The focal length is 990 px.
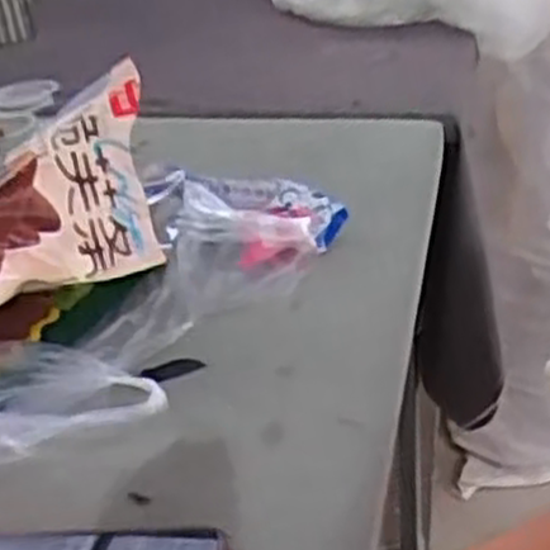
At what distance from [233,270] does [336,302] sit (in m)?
0.067

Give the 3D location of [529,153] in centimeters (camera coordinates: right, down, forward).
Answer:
(31.5, -14.9, 123.3)

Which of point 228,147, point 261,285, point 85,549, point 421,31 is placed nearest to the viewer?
point 85,549

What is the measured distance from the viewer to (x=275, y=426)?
485 millimetres

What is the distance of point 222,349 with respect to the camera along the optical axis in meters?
0.551

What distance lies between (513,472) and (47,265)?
3.341 feet

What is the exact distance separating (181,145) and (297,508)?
1.387ft

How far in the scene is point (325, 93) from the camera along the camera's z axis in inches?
32.73

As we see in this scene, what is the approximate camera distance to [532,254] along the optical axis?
1.260 m

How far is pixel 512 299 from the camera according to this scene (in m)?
1.313

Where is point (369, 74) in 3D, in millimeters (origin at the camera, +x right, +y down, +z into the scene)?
(80, -166, 852)

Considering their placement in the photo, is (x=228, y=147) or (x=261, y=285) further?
(x=228, y=147)

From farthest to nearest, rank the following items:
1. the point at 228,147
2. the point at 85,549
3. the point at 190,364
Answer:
the point at 228,147 > the point at 190,364 > the point at 85,549

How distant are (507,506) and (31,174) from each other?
102.5cm

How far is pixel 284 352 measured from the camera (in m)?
0.541

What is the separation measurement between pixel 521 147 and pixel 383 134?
19.46 inches

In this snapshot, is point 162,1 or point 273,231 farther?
point 162,1

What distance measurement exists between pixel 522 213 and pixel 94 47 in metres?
0.544

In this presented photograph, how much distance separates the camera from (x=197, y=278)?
61.0 cm

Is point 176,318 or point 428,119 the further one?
point 428,119

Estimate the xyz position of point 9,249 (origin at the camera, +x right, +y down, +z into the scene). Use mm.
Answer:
(-141, -12, 551)

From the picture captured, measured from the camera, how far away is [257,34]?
0.990 metres

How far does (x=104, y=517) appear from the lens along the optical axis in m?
0.429
